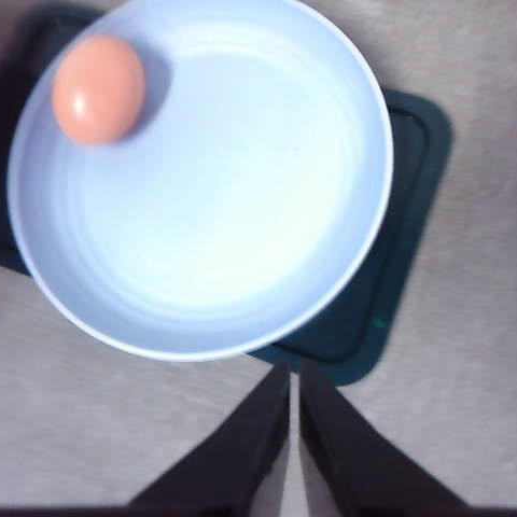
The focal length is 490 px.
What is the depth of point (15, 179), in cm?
25.5
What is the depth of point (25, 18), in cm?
29.1
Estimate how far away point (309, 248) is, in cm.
25.4
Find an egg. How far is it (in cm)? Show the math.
Pixel: (97, 96)
Edge pixels: (98, 35), (98, 143)
Size in the image = 143 − 35 = 108 px
Actual size ≈ 5.4 cm
Distance = focal length × actual size ÷ size in the image = 490 × 5.4 ÷ 108 = 24.5 cm
